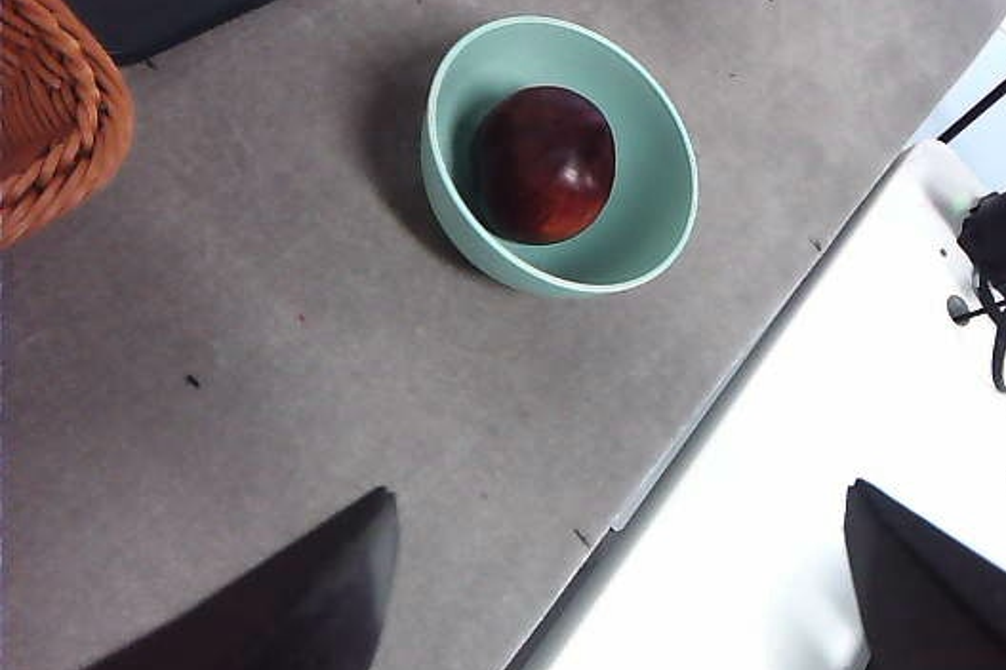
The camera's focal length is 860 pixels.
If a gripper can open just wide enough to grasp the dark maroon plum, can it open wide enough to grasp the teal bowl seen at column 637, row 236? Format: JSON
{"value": "no"}
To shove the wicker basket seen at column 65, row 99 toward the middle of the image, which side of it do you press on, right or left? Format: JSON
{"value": "left"}
